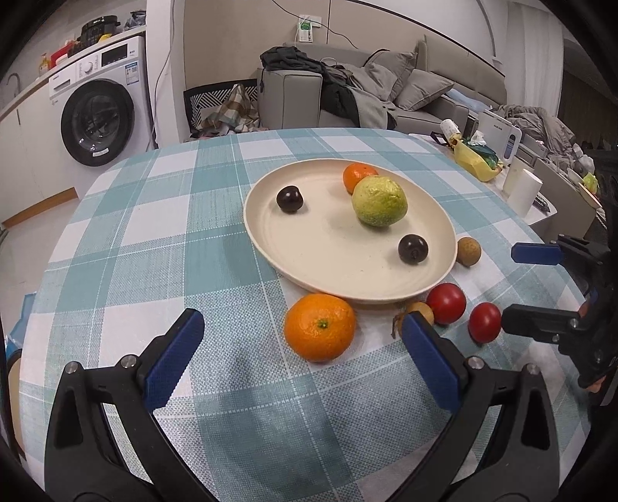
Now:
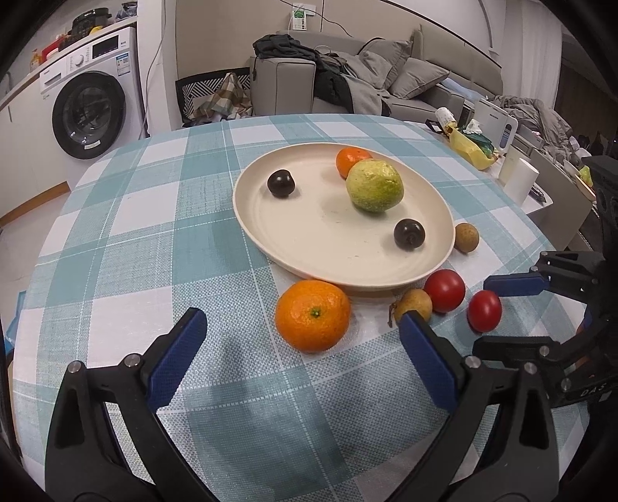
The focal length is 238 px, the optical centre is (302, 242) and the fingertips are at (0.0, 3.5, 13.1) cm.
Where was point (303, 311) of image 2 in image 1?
[311, 322]
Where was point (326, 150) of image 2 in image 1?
[333, 165]
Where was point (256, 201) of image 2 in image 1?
[265, 216]
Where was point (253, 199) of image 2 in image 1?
[262, 214]
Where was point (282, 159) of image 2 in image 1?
[290, 174]
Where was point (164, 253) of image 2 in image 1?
[176, 265]
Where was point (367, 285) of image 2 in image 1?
[372, 298]
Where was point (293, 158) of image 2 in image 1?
[301, 173]
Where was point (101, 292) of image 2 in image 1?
[113, 301]
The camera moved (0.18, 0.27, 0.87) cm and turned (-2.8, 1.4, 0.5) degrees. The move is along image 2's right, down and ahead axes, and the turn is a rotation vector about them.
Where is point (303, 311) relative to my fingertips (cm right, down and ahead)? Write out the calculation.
In image 1: (311, 322)
Lens distortion: small
Corrected for the turn = (311, 322) rotated by (2.8, -1.4, -0.5) degrees = (306, 309)
Shift in x = 306 - 303 = 3 px, too small to triangulate
Depth ≈ 12.8 cm
Right of the camera = (x - centre x) * depth / focal length = (303 - 302) * 12.8 / 238 = 0.1 cm
Down from the camera = (y - centre y) * depth / focal length = (311 - 242) * 12.8 / 238 = 3.7 cm
Offset = (right, down, depth) - fingertips = (0.1, 3.7, 12.8) - (0.0, 3.5, 13.1) = (0.1, 0.2, -0.3) cm
Would closing now pinch that exact spot? yes
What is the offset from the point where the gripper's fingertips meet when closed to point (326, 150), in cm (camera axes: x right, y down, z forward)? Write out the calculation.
In image 1: (333, 165)
Lens distortion: small
Corrected for the turn = (333, 165) rotated by (2.8, -1.4, -0.5) degrees = (327, 152)
Shift in y = 152 - 150 = 2 px, too small to triangulate
Depth ≈ 29.6 cm
Right of the camera ≈ 3.2 cm
Down from the camera ≈ -12.2 cm
Offset = (right, down, depth) - fingertips = (3.2, -12.2, 29.6) - (0.0, 3.5, 13.1) = (3.2, -15.7, 16.5) cm
Would closing now pinch that exact spot? no
